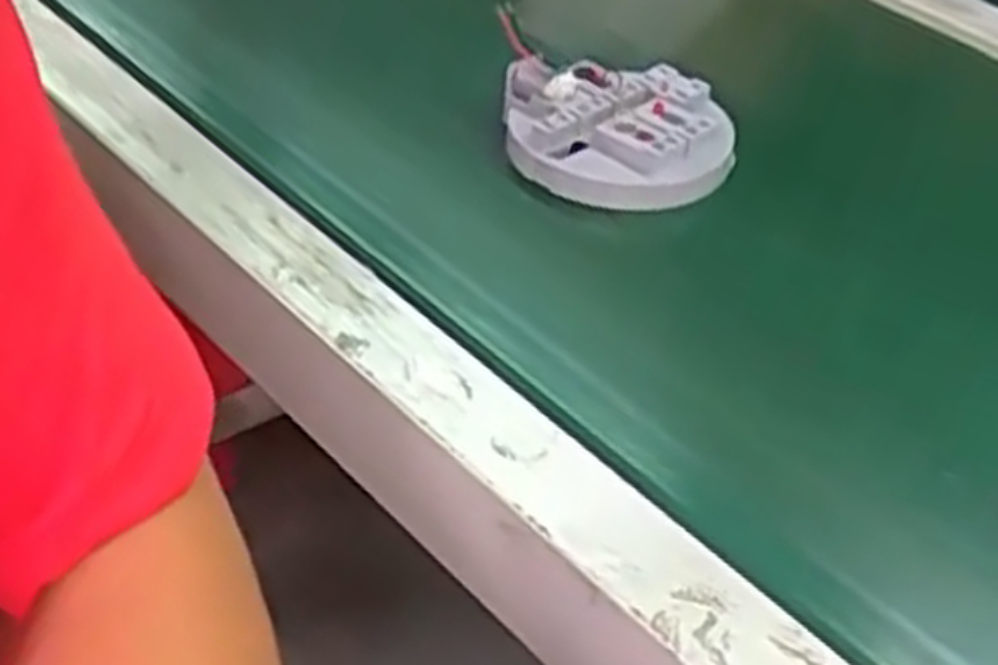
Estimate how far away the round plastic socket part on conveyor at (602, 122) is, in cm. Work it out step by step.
Edge pixels: (503, 85), (734, 165)
Actual size ≈ 11.3 cm
Size in pixels = sqrt((734 - 503)^2 + (165 - 85)^2) = 244 px
Focal length ≈ 1260 px
Distance from the camera = focal length * actual size / size in pixels = 1260 * 11.3 / 244 = 58.4 cm
